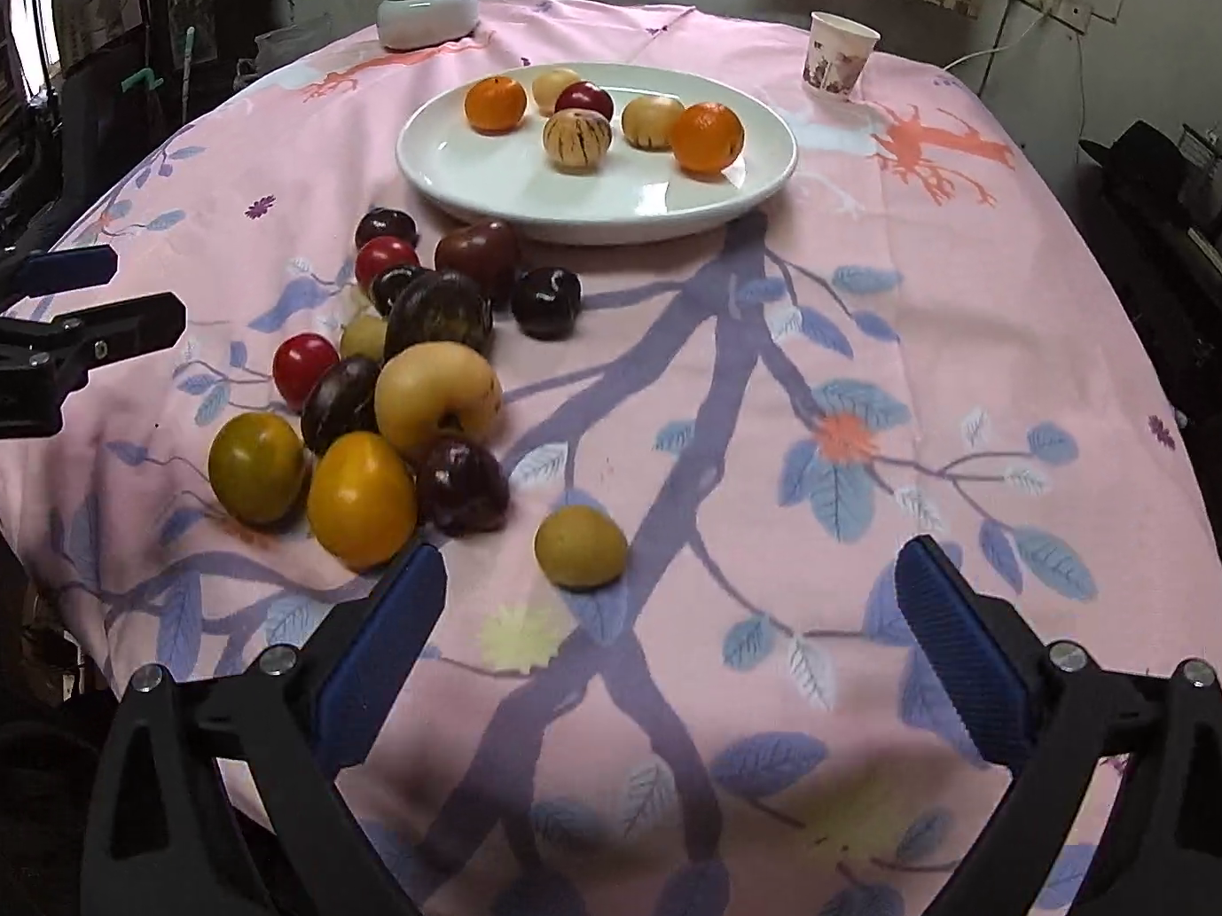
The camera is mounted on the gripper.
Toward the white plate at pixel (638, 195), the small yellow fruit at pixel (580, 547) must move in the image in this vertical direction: up.
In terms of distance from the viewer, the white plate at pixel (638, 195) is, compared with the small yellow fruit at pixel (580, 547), farther.
